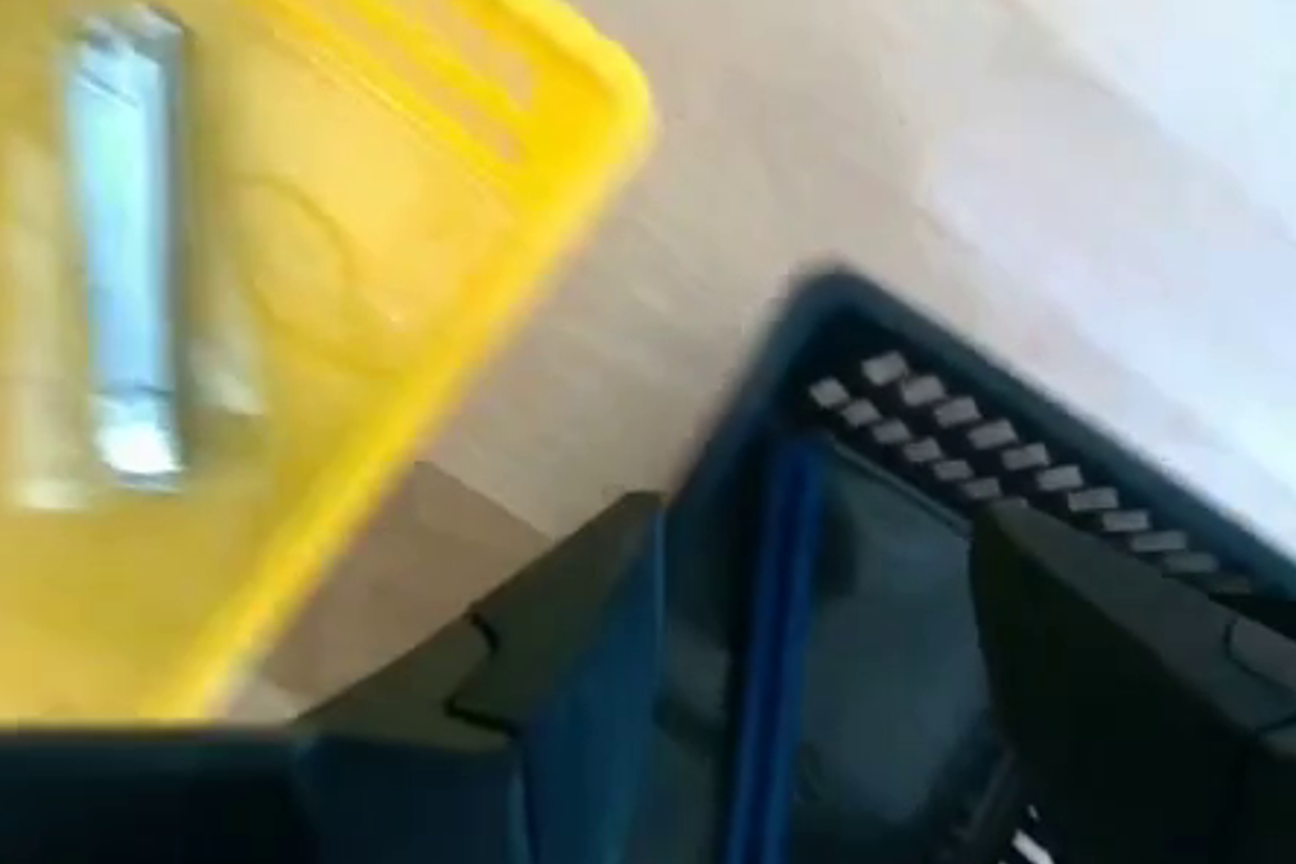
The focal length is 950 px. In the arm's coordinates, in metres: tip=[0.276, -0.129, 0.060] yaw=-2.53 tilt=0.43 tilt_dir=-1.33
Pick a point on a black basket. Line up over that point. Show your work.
Black basket: at (897, 608)
Spot straight below the gripper: (735, 490)
Gap right in the image ~ 0.032 m
Gap up in the image ~ -0.022 m
Image right, in the arm's axes = (cos(yaw), sin(yaw)) = (cos(-2.53), sin(-2.53)) = (-0.819, -0.574)
Image up, in the arm's axes = (-sin(yaw), cos(yaw)) = (0.574, -0.819)
Move = gap right * image right + gap up * image up = 0.032 * (-0.819, -0.574) + (-0.022) * (0.574, -0.819) = (-0.039, 0.000) m
New position = tip + move = (0.276, -0.129) + (-0.039, 0.000) = (0.237, -0.129) m
Distance to move = sqrt((-0.039)**2 + 0.000**2) = 0.039 m
Lined up already (within 0.02 m)? 0.039 >= 0.02, so no
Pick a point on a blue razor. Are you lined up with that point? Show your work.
Blue razor: at (772, 643)
Spot straight below the gripper: (735, 490)
Gap right in the image ~ 0.007 m
Gap up in the image ~ -0.028 m
Image right, in the arm's axes = (cos(yaw), sin(yaw)) = (cos(-2.53), sin(-2.53)) = (-0.819, -0.574)
Image up, in the arm's axes = (-sin(yaw), cos(yaw)) = (0.574, -0.819)
Move = gap right * image right + gap up * image up = 0.007 * (-0.819, -0.574) + (-0.028) * (0.574, -0.819) = (-0.022, 0.019) m
New position = tip + move = (0.276, -0.129) + (-0.022, 0.019) = (0.254, -0.110) m
Distance to move = sqrt((-0.022)**2 + 0.019**2) = 0.029 m
Lined up (within 0.02 m)? 0.029 >= 0.02, so no
